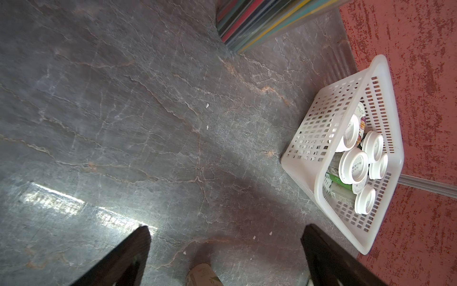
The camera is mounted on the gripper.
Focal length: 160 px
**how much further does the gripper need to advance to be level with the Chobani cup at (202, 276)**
0.069 metres

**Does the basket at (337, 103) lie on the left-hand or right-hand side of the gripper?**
right

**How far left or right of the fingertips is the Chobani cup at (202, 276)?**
left: 0.037 metres

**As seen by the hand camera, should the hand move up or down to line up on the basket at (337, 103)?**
up

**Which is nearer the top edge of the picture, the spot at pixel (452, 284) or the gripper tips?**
the gripper tips

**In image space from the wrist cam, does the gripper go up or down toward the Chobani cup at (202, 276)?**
down

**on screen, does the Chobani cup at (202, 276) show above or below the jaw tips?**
below

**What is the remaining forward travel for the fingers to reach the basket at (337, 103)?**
0.215 metres

